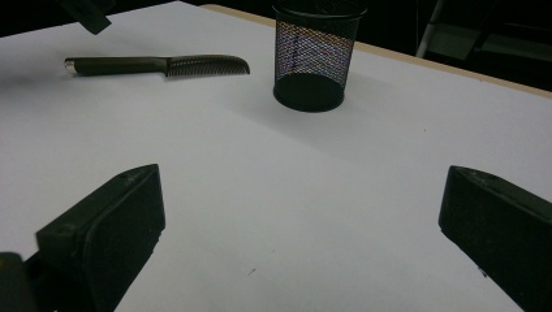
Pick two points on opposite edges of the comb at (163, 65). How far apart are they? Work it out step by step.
True size: about 21.8 cm
Endpoints: (65, 68), (246, 64)
Size in pixels = sqrt((246 - 65)^2 + (68 - 64)^2) = 181 px
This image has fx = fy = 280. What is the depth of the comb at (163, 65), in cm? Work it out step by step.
Depth = focal length * true size / size in pixels = 280 * 21.8 / 181 = 33.7 cm
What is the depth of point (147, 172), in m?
0.077
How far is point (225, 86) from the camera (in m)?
0.342
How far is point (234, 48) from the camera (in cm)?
43.2
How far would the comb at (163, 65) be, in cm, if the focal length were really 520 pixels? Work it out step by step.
Depth = focal length * true size / size in pixels = 520 * 21.8 / 181 = 62.6 cm
